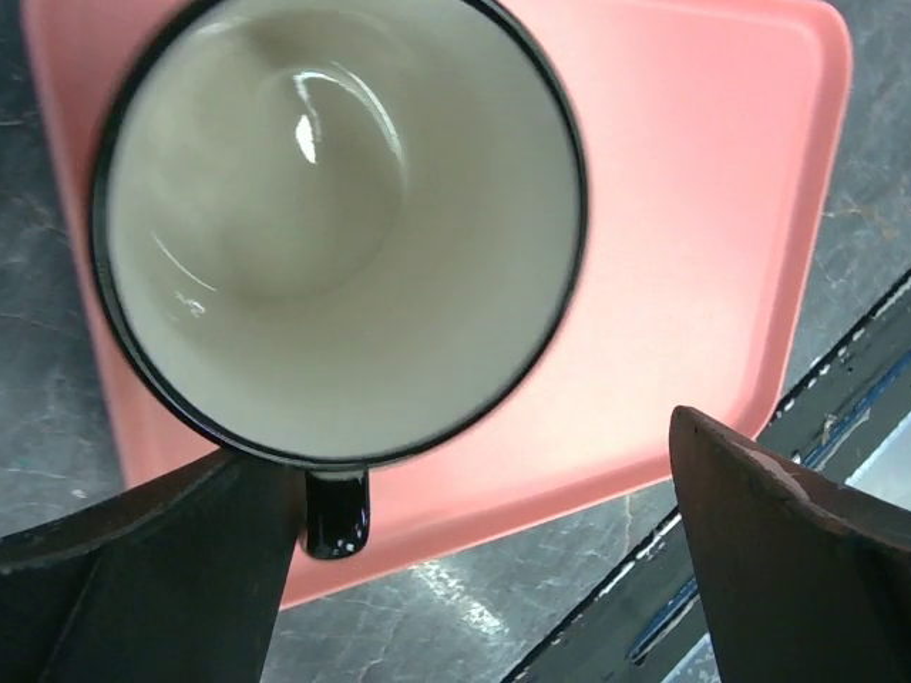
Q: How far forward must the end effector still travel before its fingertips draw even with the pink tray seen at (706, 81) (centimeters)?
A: 16.2 cm
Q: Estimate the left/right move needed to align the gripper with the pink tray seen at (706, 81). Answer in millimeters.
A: 90 mm right
